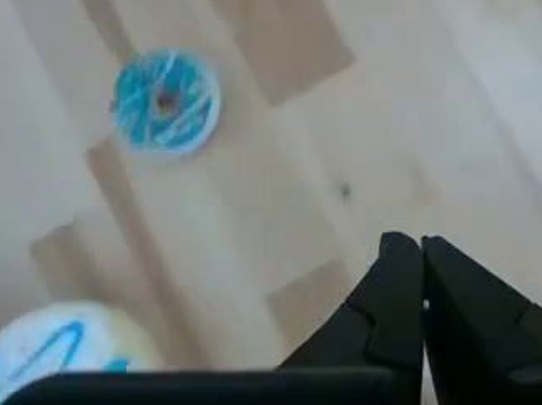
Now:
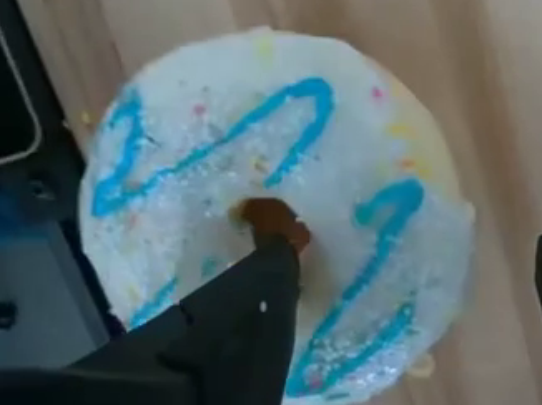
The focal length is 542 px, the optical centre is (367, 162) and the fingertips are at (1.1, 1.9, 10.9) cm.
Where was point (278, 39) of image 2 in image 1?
[62, 306]
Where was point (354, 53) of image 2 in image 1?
[99, 306]
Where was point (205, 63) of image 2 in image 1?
[26, 326]
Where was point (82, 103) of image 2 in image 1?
out of view
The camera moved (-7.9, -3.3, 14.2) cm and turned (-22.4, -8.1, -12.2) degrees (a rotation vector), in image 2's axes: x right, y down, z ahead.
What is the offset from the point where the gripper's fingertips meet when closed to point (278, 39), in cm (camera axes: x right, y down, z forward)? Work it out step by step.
Same point in image 1: (62, 306)
Lens distortion: small
Without the rotation = (62, 306) rotated by (22.4, 8.1, 12.2) degrees = (157, 34)
Shift in x = 157 − 278 = -121 px
Pixels from centre = 157 − 367 = -210 px
Depth = (focal length × move right − pixels from centre × move ahead) / shift = (542 × (-7.9) − (-210) × 14.2) / (-121) = (-4281.8 − (-2982)) / (-121) = -1299.8 / (-121) = 10.7 cm
Right of the camera = (x − centre x) × depth / focal length = (278 − 367) × 10.7 / 542 = -1.8 cm
Down from the camera = (y − centre y) × depth / focal length = (39 − 162) × 10.7 / 542 = -2.4 cm
Offset = (right, down, depth) − fingertips = (-1.8, -2.4, 10.7) − (1.1, 1.9, 10.9) = (-2.9, -4.3, -0.2) cm
Between the fingers? no
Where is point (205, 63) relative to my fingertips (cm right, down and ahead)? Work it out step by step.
Same point in image 1: (26, 326)
Lens distortion: too large to triangulate
Depth ≈ 9.8 cm
Right of the camera = (x − centre x) × depth / focal length = (205 − 367) × 9.8 / 542 = -2.9 cm
Down from the camera = (y − centre y) × depth / focal length = (63 − 162) × 9.8 / 542 = -1.8 cm
Offset = (right, down, depth) − fingertips = (-2.9, -1.8, 9.8) − (1.1, 1.9, 10.9) = (-4.0, -3.7, -1.1) cm
Between the fingers? no
